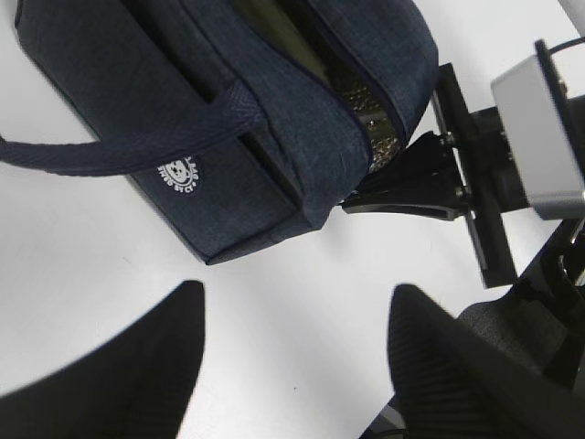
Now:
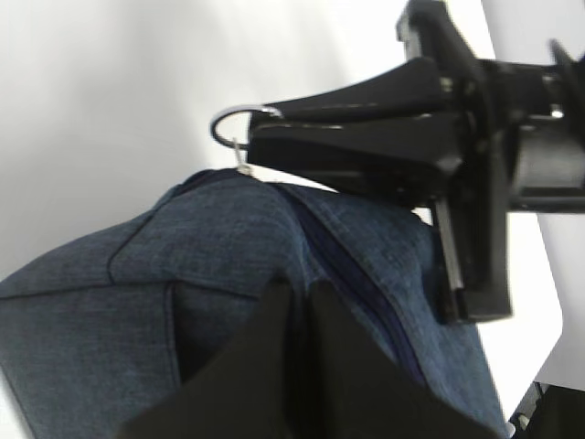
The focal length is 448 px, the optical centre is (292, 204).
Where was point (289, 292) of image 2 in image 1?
on the gripper
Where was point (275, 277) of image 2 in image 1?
moved
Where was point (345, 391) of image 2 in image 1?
on the gripper
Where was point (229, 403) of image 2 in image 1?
on the gripper
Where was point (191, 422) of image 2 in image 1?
on the gripper
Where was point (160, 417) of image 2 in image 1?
on the gripper
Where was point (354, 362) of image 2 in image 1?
on the gripper
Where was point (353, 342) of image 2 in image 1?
on the gripper
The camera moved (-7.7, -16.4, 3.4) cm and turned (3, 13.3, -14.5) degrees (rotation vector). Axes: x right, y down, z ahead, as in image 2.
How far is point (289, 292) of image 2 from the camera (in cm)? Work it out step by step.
In image 1: it moves with the camera, so can't triangulate
Estimated depth ≈ 11.1 cm
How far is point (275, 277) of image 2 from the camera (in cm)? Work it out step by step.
In image 1: it moved, so can't triangulate
Estimated depth ≈ 11.4 cm
